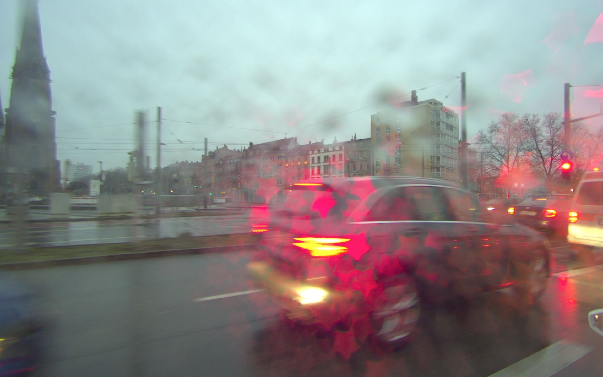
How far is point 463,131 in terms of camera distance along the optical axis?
14943 mm

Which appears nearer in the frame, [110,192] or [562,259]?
[562,259]

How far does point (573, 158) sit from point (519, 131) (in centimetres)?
284

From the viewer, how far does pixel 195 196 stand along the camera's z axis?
149 ft

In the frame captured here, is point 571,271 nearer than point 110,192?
Yes

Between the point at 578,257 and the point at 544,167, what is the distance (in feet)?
39.1

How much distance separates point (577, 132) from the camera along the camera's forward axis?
16043 millimetres

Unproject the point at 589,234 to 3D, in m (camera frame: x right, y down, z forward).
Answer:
(7.02, 1.03, 7.60)

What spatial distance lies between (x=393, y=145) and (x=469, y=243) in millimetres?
79485

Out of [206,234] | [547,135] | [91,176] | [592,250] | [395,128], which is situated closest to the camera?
[592,250]

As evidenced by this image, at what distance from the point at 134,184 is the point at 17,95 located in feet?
9.22

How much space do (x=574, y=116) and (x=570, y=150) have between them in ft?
5.58

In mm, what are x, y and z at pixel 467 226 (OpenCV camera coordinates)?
(1878, 395, 3550)

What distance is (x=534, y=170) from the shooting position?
17364 mm

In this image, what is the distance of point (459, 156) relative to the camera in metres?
15.0

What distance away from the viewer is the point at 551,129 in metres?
16.7

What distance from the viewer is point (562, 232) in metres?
7.96

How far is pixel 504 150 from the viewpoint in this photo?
59.2 ft

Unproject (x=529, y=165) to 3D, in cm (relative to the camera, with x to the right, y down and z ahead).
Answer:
(1275, -138, 1751)

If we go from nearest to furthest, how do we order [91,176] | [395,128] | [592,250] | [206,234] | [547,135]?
[592,250] → [206,234] → [547,135] → [91,176] → [395,128]

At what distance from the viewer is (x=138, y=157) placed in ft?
26.0

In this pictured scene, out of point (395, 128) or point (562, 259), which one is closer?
point (562, 259)

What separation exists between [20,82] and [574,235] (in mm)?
13311
